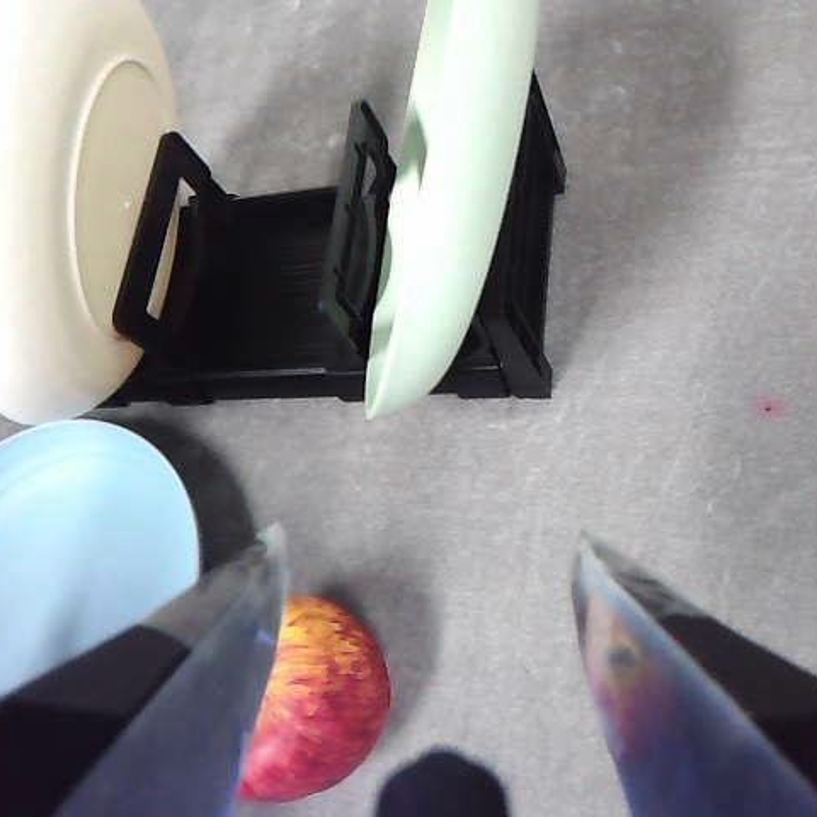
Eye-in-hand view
Please report the left/right offset of the cream-white plate at (36, 194) from the gripper.
Left: 131 mm.
left/right distance from the fingertips to the sage-green plate at (451, 189)
Right: 6 mm.
the blue plate at (36, 552) less than 530 mm from the end effector fingertips
Yep.
Could you tell me the side and height adjustment to line the gripper up with the apple at (312, 698)?
Left: 39 mm; down: 112 mm.
What vertical jog, in the tool frame, puts the fingertips in line with the sage-green plate at (451, 189)?
Up: 53 mm.
The cream-white plate at (36, 194): how far in front of the fingers, along the direction the hand points?
Roughly 151 mm.
Determine the vertical component, in the gripper camera image, of the cream-white plate at (36, 194)'s offset from the gripper's pointing line.
Up: 45 mm.
